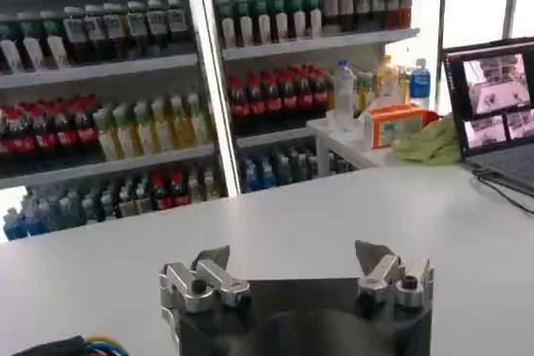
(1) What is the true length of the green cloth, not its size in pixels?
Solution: At its longest, the green cloth measures roughly 12.2 centimeters.
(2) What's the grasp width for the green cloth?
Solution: The width of the green cloth is 8.6 centimeters.
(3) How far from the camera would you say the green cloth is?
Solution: From the lens, the green cloth is about 70.8 centimeters away.
